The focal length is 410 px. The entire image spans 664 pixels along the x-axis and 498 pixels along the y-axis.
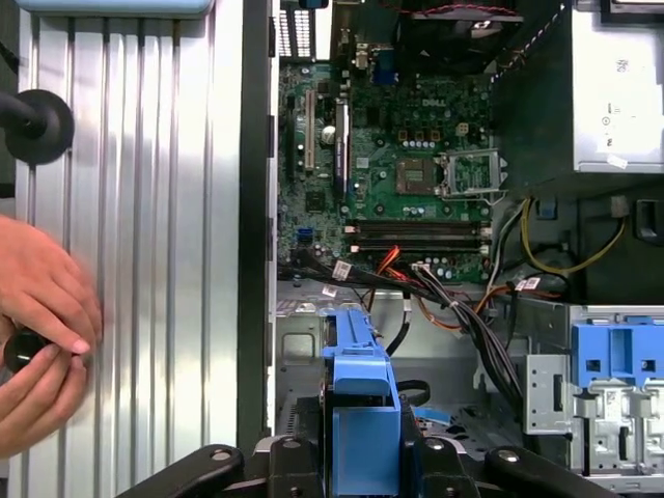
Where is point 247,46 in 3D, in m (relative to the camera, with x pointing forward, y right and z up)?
(0.296, -0.060, 0.150)

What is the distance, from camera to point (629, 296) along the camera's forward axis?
0.389 metres

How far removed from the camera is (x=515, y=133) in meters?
0.417

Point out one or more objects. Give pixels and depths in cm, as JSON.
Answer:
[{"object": "ribbed metal table", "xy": [157, 208], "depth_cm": 46.5}]

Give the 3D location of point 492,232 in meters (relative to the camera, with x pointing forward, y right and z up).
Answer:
(0.466, 0.184, 0.023)

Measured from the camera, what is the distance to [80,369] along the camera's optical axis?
43.4 centimetres

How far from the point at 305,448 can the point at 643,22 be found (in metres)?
0.418

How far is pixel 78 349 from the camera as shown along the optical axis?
406 millimetres

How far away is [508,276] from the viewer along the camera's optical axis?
466 millimetres

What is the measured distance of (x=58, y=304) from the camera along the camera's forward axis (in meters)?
0.408

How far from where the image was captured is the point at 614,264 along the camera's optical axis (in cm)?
40.7

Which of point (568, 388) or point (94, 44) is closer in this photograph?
point (568, 388)

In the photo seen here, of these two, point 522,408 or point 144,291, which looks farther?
point 144,291

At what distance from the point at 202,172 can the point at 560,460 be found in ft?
1.448

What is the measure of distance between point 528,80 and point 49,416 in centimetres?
57.5

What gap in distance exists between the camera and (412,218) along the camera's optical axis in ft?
1.498

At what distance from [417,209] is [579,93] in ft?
0.600

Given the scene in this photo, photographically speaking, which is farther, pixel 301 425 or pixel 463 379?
pixel 463 379
